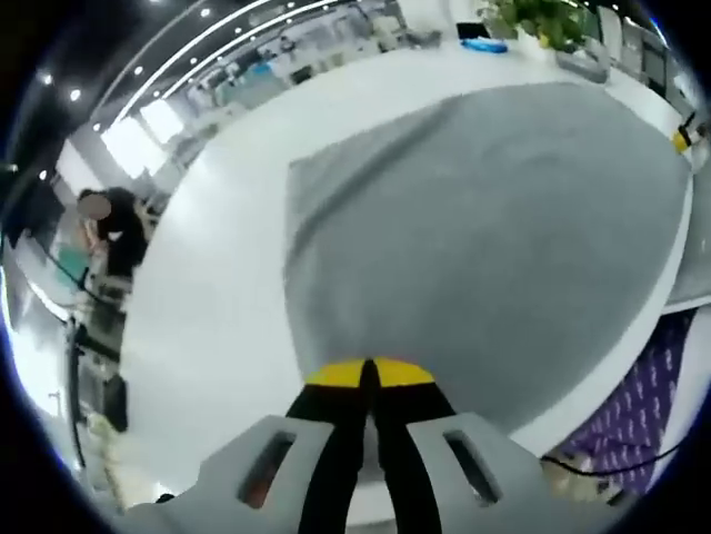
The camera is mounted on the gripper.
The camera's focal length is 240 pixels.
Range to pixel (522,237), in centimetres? 11.2 cm
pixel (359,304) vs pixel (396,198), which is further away pixel (396,198)
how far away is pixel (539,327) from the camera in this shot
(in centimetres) 9.1 cm
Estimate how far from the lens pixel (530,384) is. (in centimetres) 8.2 cm
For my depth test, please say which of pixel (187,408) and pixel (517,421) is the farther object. pixel (187,408)
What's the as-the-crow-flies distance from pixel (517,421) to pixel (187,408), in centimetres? 24.3 cm
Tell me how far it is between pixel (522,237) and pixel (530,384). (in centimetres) 8.0 cm
